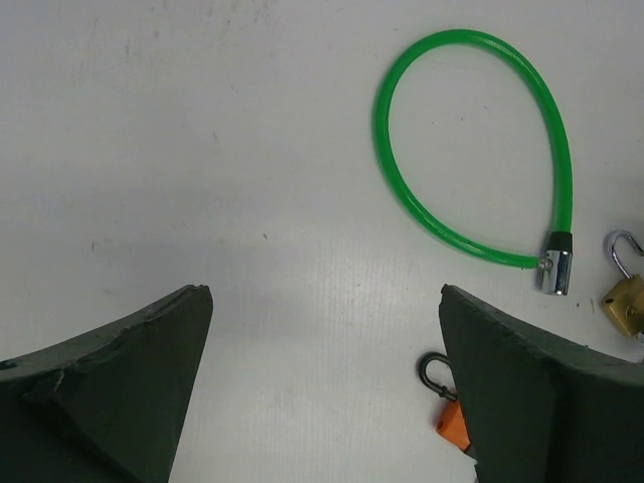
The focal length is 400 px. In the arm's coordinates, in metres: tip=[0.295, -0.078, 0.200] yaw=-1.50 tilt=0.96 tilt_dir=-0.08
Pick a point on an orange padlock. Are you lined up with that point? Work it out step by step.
Orange padlock: pixel (453, 423)
Where the gripper would land, going straight down: (280, 281)
Offset right in the picture ≈ 0.145 m
Offset up in the picture ≈ -0.119 m
Picture right, in the arm's axes = (cos(yaw), sin(yaw)) = (cos(-1.50), sin(-1.50)) = (0.071, -0.997)
Picture up, in the arm's axes = (-sin(yaw), cos(yaw)) = (0.997, 0.071)
Move = offset right * picture right + offset up * picture up = 0.145 * (0.071, -0.997) + (-0.119) * (0.997, 0.071) = (-0.108, -0.153) m
Target = tip + move = (0.295, -0.078) + (-0.108, -0.153) = (0.187, -0.231) m
Length of the move = sqrt((-0.108)^2 + (-0.153)^2) = 0.187 m
Lined up (within 0.02 m)? 0.187 >= 0.02, so no
